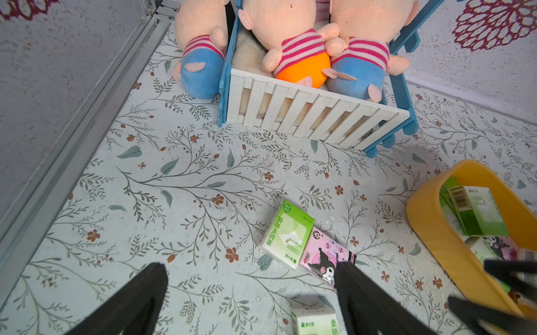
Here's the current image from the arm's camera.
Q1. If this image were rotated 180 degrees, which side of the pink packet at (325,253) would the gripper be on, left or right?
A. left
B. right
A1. B

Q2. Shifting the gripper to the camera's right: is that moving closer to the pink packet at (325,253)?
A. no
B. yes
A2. B

